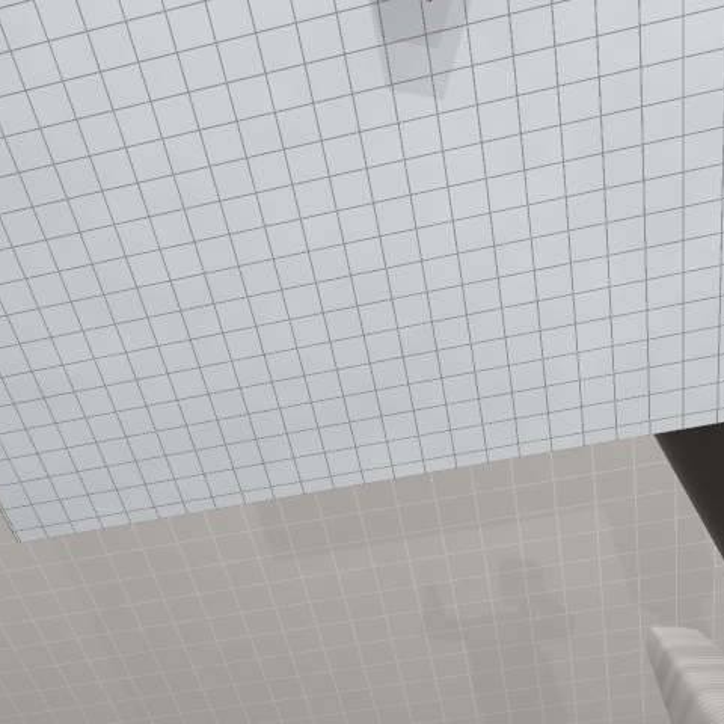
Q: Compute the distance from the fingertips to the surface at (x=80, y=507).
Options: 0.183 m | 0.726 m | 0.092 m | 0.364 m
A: 0.364 m
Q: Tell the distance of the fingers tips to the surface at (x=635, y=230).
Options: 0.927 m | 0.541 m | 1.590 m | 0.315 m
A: 0.315 m
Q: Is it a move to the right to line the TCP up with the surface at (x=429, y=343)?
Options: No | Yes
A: Yes
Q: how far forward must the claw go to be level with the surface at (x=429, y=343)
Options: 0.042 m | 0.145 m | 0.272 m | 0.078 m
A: 0.272 m
